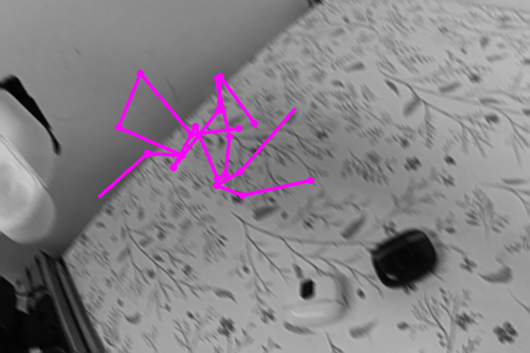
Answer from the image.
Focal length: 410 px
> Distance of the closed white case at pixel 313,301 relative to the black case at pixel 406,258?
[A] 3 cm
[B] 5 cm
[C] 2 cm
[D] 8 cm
D
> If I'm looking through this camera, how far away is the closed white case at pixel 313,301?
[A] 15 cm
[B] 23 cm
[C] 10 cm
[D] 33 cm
D
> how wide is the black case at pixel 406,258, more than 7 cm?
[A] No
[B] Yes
A
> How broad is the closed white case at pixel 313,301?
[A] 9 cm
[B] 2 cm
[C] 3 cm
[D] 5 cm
D
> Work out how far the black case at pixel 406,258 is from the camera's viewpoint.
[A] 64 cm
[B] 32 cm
B
